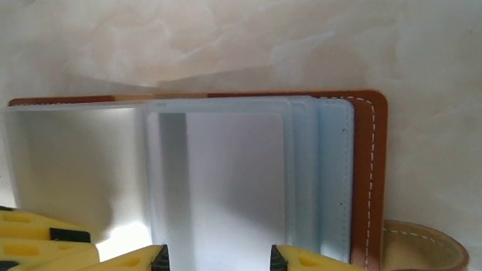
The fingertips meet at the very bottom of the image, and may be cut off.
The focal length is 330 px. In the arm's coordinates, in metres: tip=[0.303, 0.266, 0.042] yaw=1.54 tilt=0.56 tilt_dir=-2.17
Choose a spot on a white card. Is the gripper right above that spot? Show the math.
White card: pixel (235, 184)
Where the gripper would land: (248, 232)
Offset right in the image ≈ -0.005 m
Offset up in the image ≈ 0.017 m
Image right, in the arm's axes = (cos(yaw), sin(yaw)) = (cos(1.54), sin(1.54)) = (0.031, 1.000)
Image up, in the arm's axes = (-sin(yaw), cos(yaw)) = (-1.000, 0.031)
Move = offset right · image right + offset up · image up = -0.005 · (0.031, 1.000) + 0.017 · (-1.000, 0.031) = (-0.017, -0.004) m
New position = tip + move = (0.303, 0.266) + (-0.017, -0.004) = (0.286, 0.262) m
Length of the move = √((-0.017)² + (-0.004)²) = 0.017 m
Lined up (within 0.02 m)? 0.017 < 0.02, so yes
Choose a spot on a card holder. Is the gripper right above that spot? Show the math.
Card holder: pixel (362, 176)
Where the gripper would land: (248, 232)
Offset right in the image ≈ 0.035 m
Offset up in the image ≈ 0.024 m
Image right, in the arm's axes = (cos(yaw), sin(yaw)) = (cos(1.54), sin(1.54)) = (0.031, 1.000)
Image up, in the arm's axes = (-sin(yaw), cos(yaw)) = (-1.000, 0.031)
Move = offset right · image right + offset up · image up = 0.035 · (0.031, 1.000) + 0.024 · (-1.000, 0.031) = (-0.023, 0.036) m
New position = tip + move = (0.303, 0.266) + (-0.023, 0.036) = (0.280, 0.302) m
Length of the move = √((-0.023)² + 0.036²) = 0.043 m
Lined up (within 0.02 m)? 0.043 ≥ 0.02, so no
